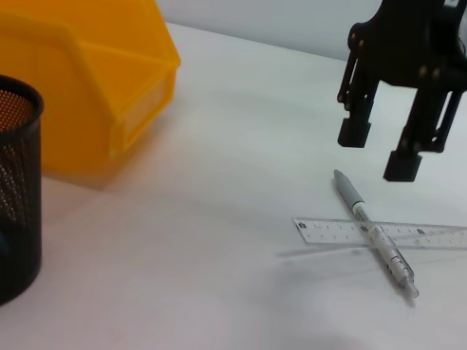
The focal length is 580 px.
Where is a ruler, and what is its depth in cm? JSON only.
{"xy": [337, 231], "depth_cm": 41.6}
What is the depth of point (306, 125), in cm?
57.8
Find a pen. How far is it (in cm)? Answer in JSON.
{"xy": [401, 273], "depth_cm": 37.6}
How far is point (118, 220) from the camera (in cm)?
39.1
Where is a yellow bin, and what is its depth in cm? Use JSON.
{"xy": [85, 12], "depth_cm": 50.2}
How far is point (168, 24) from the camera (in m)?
0.802
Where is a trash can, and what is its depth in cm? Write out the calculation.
Location: (14, 105)
Edge pixels: (14, 80), (14, 297)
Apparent size = 297 - 80 = 217 px
Physical size ≈ 11.8 cm
Distance = focal length · physical size / apparent size = 580 · 11.8 / 217 = 31.5 cm
